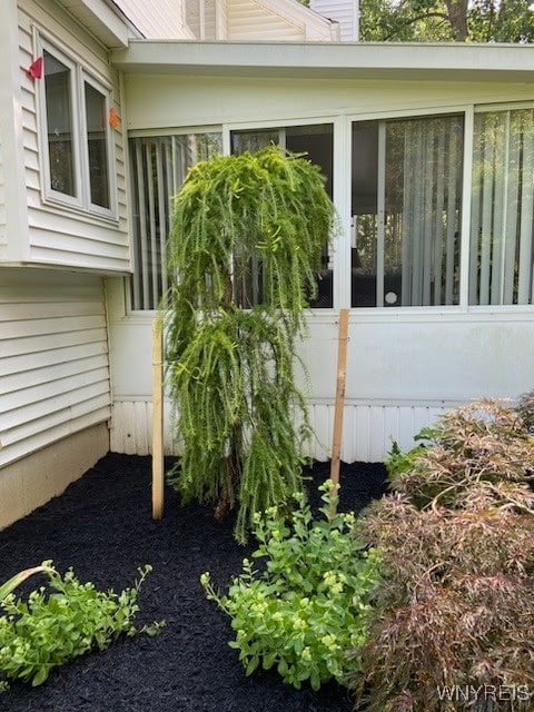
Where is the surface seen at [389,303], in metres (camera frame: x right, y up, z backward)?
(0.98, 0.42, -3.91)

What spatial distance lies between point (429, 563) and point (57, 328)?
3.09m

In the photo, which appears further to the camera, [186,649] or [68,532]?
[68,532]

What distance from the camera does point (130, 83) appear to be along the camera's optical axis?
3967mm

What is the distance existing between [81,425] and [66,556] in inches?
51.5

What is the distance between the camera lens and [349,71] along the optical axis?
3.49 m

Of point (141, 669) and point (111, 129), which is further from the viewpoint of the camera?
point (111, 129)

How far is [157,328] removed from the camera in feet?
9.52

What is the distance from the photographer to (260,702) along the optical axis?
176 centimetres

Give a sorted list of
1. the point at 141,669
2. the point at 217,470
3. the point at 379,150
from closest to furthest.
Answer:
the point at 141,669, the point at 217,470, the point at 379,150

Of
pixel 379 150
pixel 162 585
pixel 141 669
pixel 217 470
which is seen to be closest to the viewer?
pixel 141 669

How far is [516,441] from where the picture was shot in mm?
1978

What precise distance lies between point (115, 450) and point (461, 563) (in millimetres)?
3613

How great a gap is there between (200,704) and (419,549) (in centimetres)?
104

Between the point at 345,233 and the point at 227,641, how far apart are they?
292 cm

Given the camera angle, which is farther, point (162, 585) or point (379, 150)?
point (379, 150)

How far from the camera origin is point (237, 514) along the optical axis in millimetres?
3115

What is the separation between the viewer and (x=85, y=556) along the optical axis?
2.79 m

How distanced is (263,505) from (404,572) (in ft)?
4.92

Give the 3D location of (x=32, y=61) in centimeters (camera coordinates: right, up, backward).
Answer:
(-137, 173, -288)

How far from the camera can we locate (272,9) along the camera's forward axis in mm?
7684

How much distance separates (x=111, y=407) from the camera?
4355 mm

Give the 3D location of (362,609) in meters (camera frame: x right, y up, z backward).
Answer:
(0.32, -0.85, -1.64)
